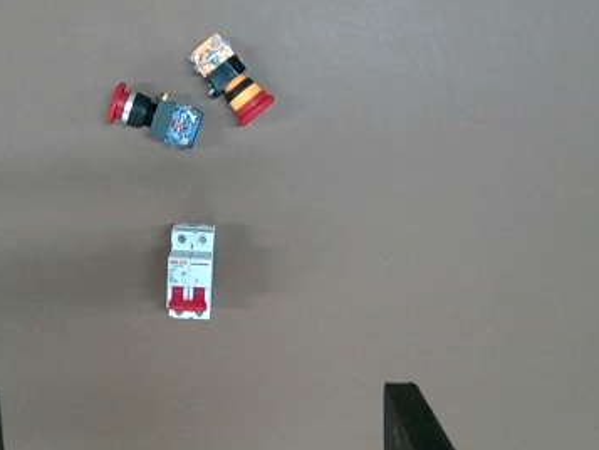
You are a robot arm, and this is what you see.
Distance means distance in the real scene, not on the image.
**Question:** Quick check: how far is point (57, 131) from point (51, 120)?
**Answer:** 1.2 centimetres

**Question:** is point (526, 388) further away than 100 centimetres from cam
Return a boolean.
**Answer:** false

**Question:** distance camera point (304, 375)
**Answer:** 62.7 centimetres

**Question:** Straight-line distance, point (526, 388) to point (353, 224)?
**Answer:** 23.0 centimetres

**Question:** how far away is point (44, 195) from point (314, 76)
**Answer:** 26.4 centimetres

**Question:** How far does the camera sit from point (51, 120)?
**Answer:** 55.1 centimetres

